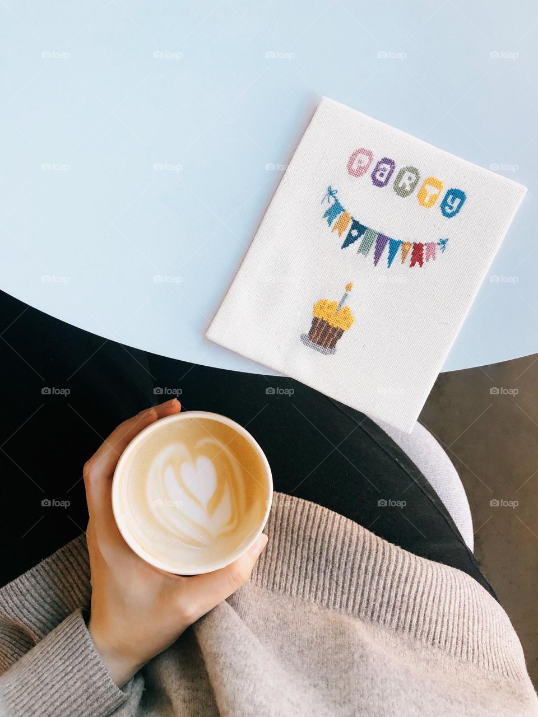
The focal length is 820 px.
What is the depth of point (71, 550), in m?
0.577
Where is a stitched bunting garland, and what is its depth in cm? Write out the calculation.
Pixel: (376, 237)
Edges: (324, 214), (435, 260)
Apparent size = √((435 − 324)² + (260 − 214)²) = 120 px
True size ≈ 7.1 cm
Depth = focal length × true size ÷ apparent size = 820 × 7.1 ÷ 120 = 48.5 cm
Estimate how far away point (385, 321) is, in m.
0.490
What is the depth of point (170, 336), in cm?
50.2
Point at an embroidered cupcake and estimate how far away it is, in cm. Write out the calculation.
Pixel: (328, 324)
Edges: (315, 348), (351, 284)
Apparent size = √((351 − 315)² + (348 − 284)²) = 73 px
True size ≈ 4.4 cm
Depth = focal length × true size ÷ apparent size = 820 × 4.4 ÷ 73 = 49.4 cm
